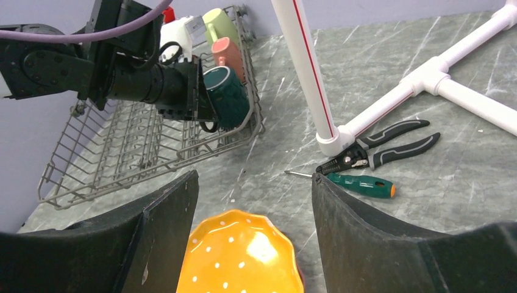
Query: Reading the photo as a north-up map, which of the white pipe seen at [489, 109] or the green screwdriver seen at [370, 186] would you reach first when walking in from its southern edge?
Result: the green screwdriver
Query: To crop this photo so the white pipe seen at [489, 109] stays in but the green screwdriver seen at [370, 186] is cut off, which side should I trim from, right or left?
Result: left
Query: After spinning the image half a turn, is the green screwdriver seen at [370, 186] on the right-hand side?
Result: no
Query: If a reach ended at the white pipe seen at [489, 109] instead of the small pink mug seen at [225, 50], which way must the arm go to fix it, left or right?
Result: left
Query: Suppose both were swapped for identical balls at the same spots. Which ball would appear tinier, the small pink mug seen at [225, 50] or the green screwdriver seen at [370, 186]?
Result: the small pink mug
Query: Does reaching the white pipe seen at [489, 109] with the camera take a longer move than reaching the small pink mug seen at [225, 50]?
Result: no
